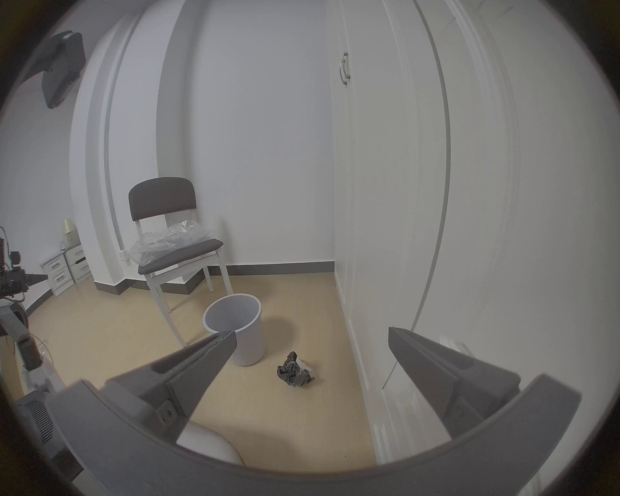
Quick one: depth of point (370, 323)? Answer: 39.2 centimeters.
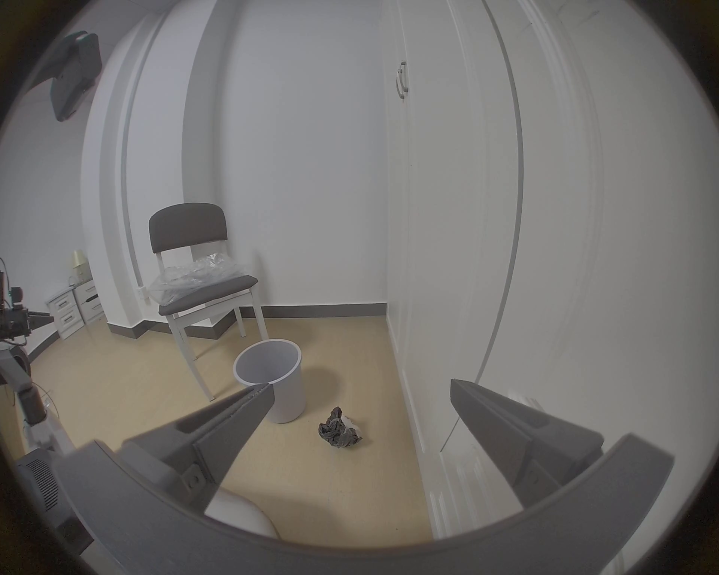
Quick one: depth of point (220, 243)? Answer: 87.9 centimeters.
